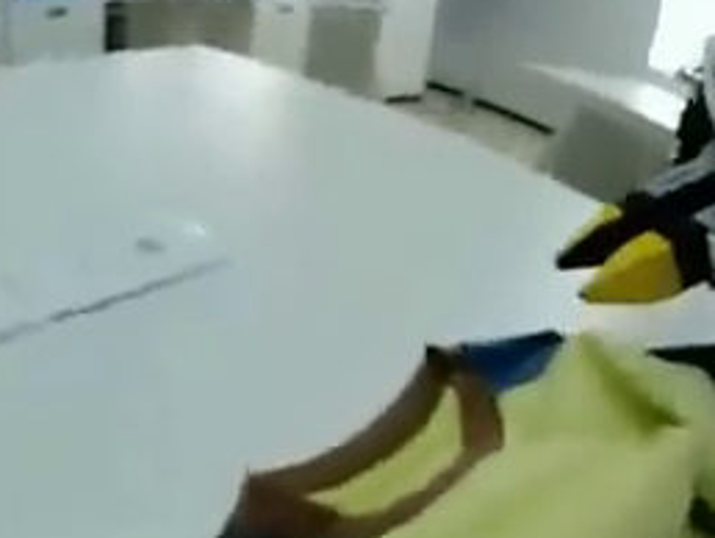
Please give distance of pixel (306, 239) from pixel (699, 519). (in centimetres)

28.5 cm

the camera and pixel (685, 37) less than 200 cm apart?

no

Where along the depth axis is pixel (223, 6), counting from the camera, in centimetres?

276.2 cm

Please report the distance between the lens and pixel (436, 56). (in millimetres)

4855 mm

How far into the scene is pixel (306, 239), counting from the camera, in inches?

15.2 in

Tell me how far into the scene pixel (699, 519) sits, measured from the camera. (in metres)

0.180 m

